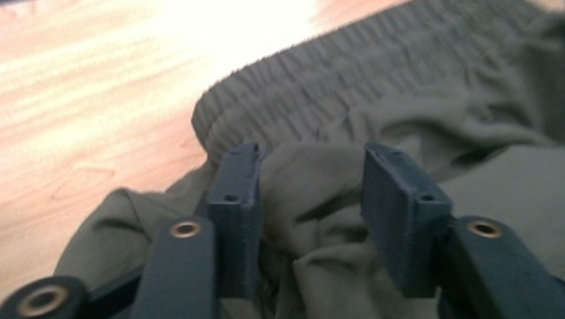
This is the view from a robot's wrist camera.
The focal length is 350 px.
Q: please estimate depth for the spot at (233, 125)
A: Estimated at 0.147 m.
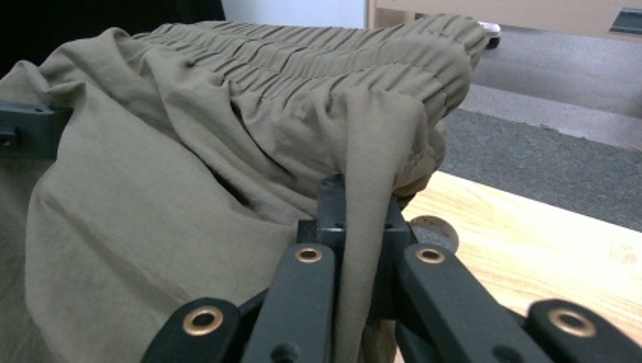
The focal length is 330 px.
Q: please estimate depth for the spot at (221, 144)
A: Estimated at 0.128 m.
